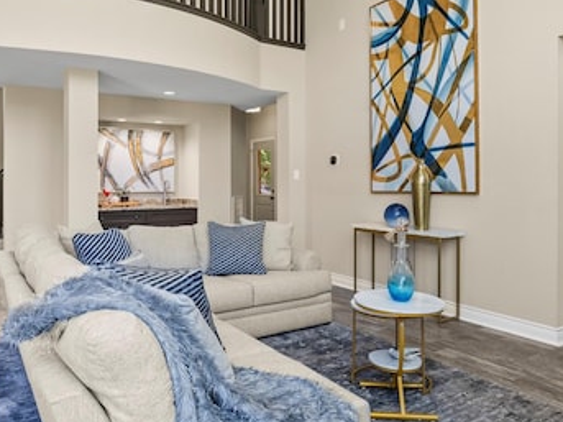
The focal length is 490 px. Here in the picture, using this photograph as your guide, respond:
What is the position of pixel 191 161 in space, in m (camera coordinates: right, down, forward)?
(-1.54, -0.85, 8.34)

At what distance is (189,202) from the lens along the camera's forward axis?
8.32 meters

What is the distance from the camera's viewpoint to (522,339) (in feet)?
12.6

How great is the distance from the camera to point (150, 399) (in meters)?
1.36

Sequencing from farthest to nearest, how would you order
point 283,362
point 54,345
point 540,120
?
point 540,120 > point 283,362 > point 54,345

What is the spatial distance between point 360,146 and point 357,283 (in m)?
1.45

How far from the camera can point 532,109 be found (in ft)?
12.2

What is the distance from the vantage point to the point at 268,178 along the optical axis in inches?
371

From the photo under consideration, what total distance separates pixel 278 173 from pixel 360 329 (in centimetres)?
278

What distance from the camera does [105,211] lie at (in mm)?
7133

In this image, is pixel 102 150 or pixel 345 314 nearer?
pixel 345 314

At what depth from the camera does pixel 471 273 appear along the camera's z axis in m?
4.23

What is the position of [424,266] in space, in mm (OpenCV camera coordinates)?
(1308, 501, 4610)

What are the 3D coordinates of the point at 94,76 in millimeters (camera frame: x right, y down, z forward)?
(-1875, -1353, 4824)

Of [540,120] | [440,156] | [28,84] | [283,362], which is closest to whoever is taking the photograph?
[283,362]

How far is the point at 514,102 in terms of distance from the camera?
3.84 metres

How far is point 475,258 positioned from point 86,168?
3712 mm

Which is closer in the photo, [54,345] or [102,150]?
[54,345]

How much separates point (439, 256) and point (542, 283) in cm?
86

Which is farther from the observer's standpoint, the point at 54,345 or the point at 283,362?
the point at 283,362

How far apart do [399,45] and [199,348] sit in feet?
12.9

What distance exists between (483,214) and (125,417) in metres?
3.48

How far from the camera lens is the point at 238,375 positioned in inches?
78.9
